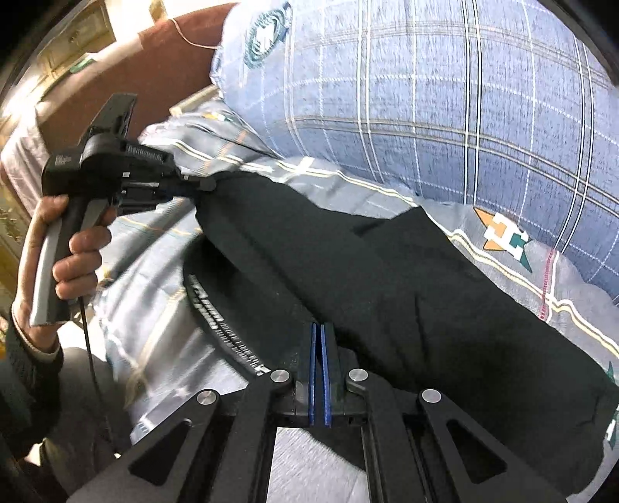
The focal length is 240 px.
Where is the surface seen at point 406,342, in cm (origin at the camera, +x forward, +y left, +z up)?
(15.1, -6.4, -5.3)

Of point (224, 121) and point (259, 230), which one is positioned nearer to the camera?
point (259, 230)

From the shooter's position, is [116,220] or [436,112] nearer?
[436,112]

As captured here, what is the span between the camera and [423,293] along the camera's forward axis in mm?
180

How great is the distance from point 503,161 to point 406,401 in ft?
0.971

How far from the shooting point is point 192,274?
0.229 meters

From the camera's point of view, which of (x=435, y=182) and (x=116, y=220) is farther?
(x=116, y=220)

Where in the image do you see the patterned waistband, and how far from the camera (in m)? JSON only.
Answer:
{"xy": [217, 317], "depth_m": 0.197}

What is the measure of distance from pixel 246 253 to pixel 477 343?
20.1 cm

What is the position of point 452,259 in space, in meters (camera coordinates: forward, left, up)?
(0.196, -0.129, 0.007)

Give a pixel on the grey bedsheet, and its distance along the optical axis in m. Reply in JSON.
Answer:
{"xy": [162, 348], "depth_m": 0.216}

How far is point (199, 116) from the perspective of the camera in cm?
45.5

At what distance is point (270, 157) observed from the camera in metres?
0.488

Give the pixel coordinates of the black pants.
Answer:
[387, 279]

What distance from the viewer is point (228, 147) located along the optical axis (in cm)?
46.0

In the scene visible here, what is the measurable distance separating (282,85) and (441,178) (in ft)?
1.098

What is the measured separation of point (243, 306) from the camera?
0.665 ft

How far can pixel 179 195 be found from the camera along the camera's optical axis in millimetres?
201

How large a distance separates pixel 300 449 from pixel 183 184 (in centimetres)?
24.6

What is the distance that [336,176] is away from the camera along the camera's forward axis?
14.19 inches

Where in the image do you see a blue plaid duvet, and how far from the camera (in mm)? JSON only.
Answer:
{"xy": [444, 96], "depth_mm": 209}
